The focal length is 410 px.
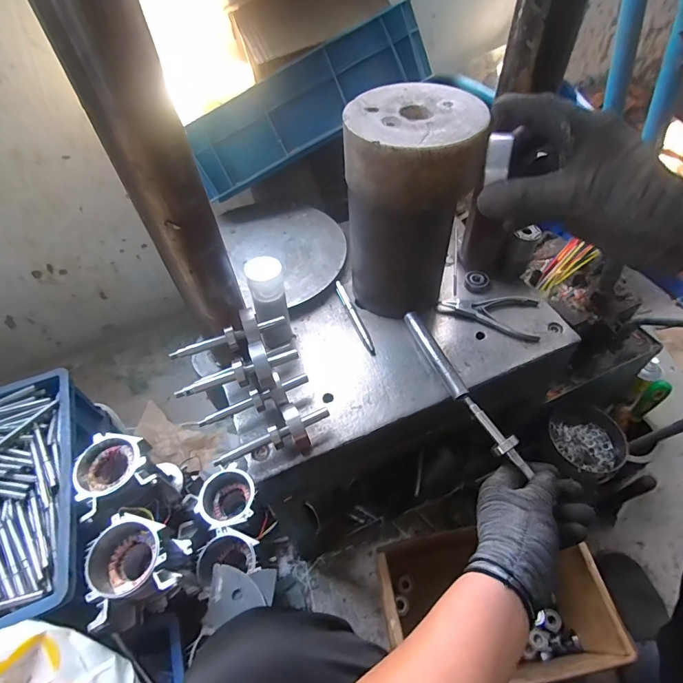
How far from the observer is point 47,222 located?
88.8cm

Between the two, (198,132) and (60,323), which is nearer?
(198,132)

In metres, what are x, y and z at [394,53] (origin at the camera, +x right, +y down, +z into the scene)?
(0.084, -0.455, 0.644)

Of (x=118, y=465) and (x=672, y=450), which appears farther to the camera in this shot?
(x=672, y=450)

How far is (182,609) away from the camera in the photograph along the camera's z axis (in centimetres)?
63.1

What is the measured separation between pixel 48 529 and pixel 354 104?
0.70 meters

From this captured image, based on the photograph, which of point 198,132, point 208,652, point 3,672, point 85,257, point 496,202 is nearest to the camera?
point 496,202

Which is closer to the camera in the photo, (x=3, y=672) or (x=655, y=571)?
(x=3, y=672)

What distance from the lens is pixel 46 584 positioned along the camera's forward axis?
0.55m

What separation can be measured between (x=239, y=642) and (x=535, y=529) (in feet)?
0.88

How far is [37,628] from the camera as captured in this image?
0.52 metres

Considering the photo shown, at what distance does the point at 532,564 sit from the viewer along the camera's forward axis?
1.091ft

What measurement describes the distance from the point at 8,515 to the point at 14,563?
0.248 feet

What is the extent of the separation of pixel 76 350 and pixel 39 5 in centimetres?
107.8

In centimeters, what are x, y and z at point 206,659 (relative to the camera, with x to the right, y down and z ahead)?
(-11.0, 26.0, 33.4)

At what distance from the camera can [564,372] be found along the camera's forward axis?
0.72 m

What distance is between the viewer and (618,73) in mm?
509

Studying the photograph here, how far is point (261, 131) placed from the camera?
653 millimetres

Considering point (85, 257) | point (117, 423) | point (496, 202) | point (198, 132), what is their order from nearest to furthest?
point (496, 202), point (198, 132), point (117, 423), point (85, 257)

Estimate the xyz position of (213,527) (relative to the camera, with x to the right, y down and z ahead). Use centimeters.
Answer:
(-22.4, 32.6, 71.7)

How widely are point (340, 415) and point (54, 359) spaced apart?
1008 millimetres

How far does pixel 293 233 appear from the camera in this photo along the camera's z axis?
0.68 meters

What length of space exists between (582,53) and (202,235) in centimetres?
130.6
